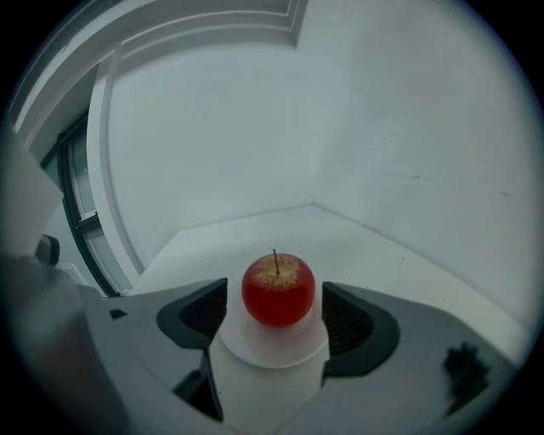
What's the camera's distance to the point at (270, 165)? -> 0.500 metres
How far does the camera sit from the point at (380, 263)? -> 0.197 metres
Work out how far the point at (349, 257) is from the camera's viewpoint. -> 0.231 metres
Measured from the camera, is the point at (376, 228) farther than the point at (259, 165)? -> no
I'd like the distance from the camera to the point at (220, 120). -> 0.395 metres
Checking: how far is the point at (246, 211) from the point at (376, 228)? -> 0.463 metres
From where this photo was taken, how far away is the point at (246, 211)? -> 0.534 metres
